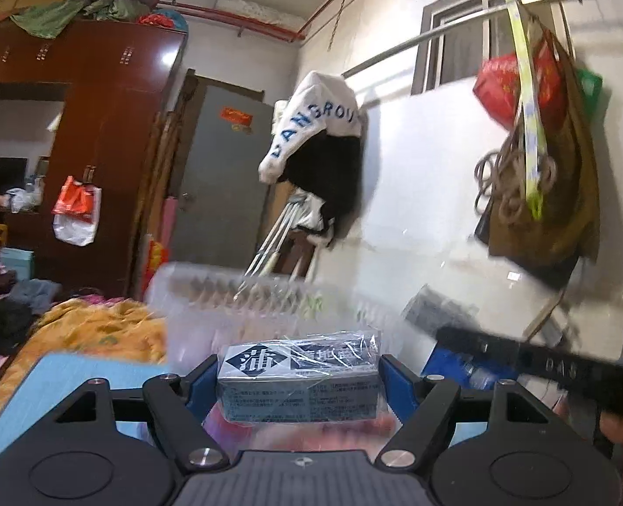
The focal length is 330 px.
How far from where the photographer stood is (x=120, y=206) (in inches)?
81.27

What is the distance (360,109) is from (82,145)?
1925mm

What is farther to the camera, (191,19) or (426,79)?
(191,19)

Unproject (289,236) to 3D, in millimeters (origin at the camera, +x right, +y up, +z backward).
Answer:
(-135, 103, -1991)

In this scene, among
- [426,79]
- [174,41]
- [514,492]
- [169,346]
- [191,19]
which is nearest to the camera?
[514,492]

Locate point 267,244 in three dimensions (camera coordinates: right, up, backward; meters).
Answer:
(-0.286, 0.060, -2.114)

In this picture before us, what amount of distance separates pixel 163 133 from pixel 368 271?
213.3cm

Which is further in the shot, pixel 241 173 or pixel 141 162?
pixel 241 173

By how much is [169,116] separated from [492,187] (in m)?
2.65

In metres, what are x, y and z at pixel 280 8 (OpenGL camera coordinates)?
(-0.279, 2.472, -2.584)

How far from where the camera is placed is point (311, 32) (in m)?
2.59

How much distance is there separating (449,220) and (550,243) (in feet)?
1.69

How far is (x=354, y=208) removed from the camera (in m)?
1.53

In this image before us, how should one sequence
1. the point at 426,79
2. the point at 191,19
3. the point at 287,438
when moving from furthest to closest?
the point at 191,19
the point at 426,79
the point at 287,438

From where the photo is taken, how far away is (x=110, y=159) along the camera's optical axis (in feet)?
6.48

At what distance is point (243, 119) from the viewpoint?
264.7cm

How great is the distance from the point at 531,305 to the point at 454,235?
35.9cm

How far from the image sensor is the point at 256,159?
9.066 ft

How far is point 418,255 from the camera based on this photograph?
110.3cm

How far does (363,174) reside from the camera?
4.945ft

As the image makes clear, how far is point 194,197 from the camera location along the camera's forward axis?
8.466ft

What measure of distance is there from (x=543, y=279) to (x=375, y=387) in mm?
667

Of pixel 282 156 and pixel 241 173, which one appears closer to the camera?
pixel 282 156
